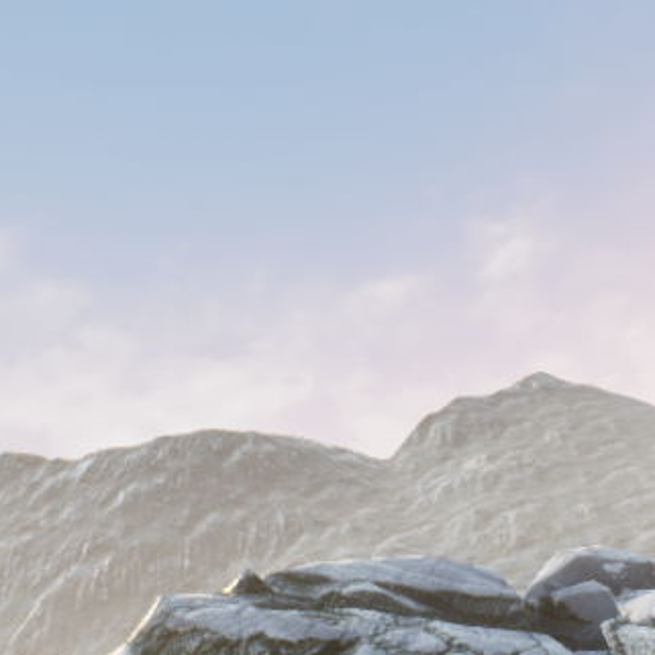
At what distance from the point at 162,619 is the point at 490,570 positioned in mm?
11333

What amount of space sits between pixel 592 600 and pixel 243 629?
11.5 m

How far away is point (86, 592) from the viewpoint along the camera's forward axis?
3148 inches

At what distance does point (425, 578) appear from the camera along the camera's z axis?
21.5 meters

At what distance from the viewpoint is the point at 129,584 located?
81.1m

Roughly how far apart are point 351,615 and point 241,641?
10.8 feet

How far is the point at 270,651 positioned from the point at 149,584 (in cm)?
7125

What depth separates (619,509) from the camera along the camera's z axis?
6885cm

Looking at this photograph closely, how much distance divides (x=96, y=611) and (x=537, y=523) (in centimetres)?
5099

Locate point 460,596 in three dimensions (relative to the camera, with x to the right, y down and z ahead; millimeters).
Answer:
(4237, 8535, 20604)

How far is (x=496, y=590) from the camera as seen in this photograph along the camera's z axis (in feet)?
69.2

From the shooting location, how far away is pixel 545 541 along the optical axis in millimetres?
64724

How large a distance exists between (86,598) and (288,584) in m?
68.7

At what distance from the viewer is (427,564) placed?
22.9m

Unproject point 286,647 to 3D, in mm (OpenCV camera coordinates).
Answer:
(-982, 8214, 16920)

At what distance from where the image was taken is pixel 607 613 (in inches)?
831

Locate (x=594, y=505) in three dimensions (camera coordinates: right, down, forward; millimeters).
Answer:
(29302, 19559, 70431)

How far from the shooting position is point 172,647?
17.6m
